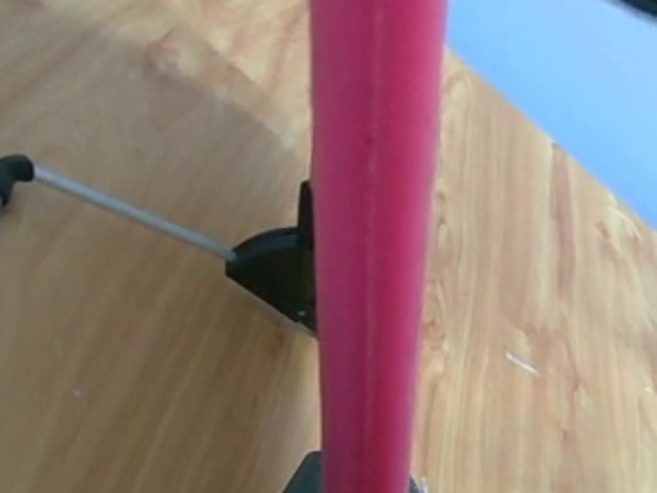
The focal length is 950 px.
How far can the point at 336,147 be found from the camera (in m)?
0.06

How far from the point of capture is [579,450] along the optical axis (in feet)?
1.71

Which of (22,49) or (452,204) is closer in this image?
(22,49)

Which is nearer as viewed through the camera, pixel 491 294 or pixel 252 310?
pixel 252 310

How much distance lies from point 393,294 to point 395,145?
0.037 feet

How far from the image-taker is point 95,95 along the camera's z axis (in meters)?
0.45

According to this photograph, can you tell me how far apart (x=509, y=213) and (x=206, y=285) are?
0.34 meters

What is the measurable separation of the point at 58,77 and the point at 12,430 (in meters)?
0.20

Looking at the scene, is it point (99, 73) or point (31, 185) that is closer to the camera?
point (31, 185)

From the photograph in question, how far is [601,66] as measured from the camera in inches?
36.60

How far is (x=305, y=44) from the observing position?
0.65 metres

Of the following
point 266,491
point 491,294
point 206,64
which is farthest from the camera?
point 491,294

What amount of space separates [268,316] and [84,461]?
133 millimetres

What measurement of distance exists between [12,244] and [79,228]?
35 millimetres

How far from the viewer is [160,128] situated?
46.4 cm

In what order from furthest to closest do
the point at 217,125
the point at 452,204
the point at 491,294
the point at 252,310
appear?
the point at 452,204 > the point at 491,294 > the point at 217,125 > the point at 252,310

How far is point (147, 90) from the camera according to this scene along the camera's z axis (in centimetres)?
47.9

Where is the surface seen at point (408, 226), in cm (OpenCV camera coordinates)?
(0.5, -0.1, 6.2)

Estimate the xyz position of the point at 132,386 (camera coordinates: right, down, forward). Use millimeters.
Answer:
(-70, 50, 337)

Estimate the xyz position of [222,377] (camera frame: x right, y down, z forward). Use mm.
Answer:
(-42, 52, 370)

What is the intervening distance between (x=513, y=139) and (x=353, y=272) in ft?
2.49

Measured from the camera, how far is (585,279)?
0.70 metres

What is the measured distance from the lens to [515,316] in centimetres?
58.1
